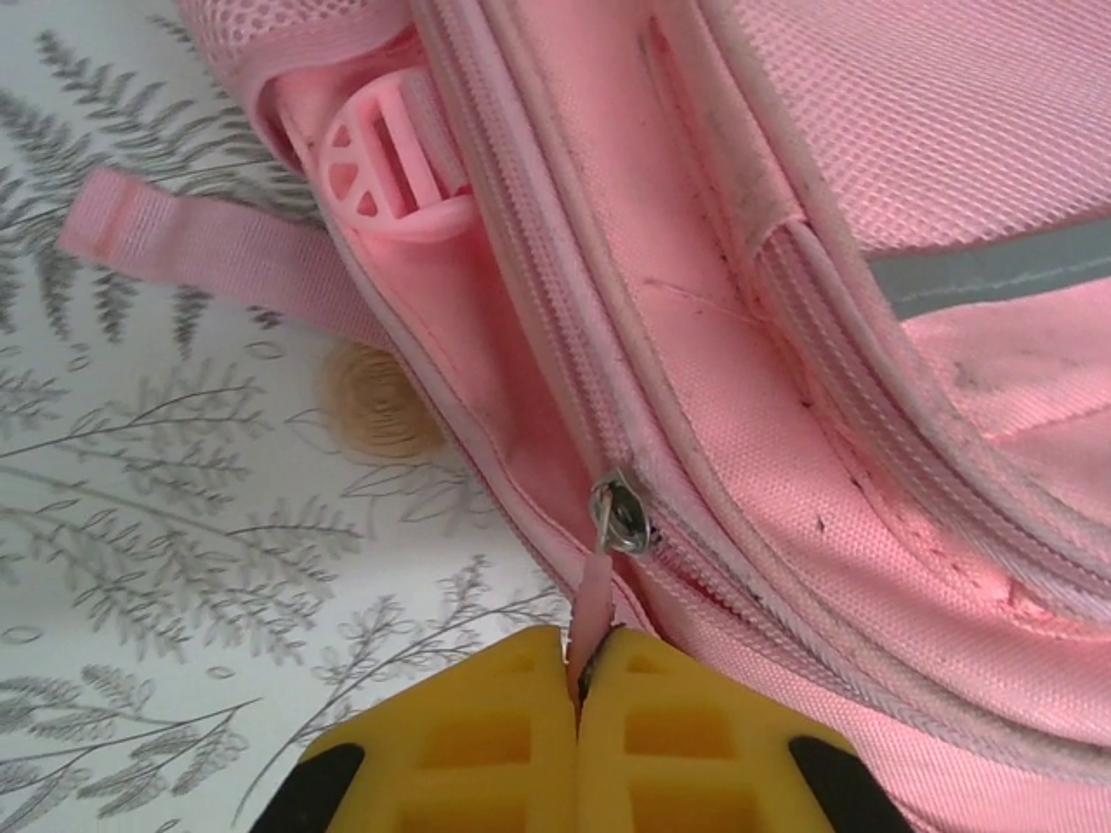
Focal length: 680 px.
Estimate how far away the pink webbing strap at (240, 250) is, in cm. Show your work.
True size ≈ 2.5 cm
Edges: (228, 295), (252, 208)
Apparent size = √((252 − 228)² + (295 − 208)²) = 90 px
Depth = focal length × true size / apparent size = 680 × 2.5 / 90 = 18.9 cm
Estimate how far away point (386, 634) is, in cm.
17.7
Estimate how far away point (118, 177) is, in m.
0.183
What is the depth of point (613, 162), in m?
0.115
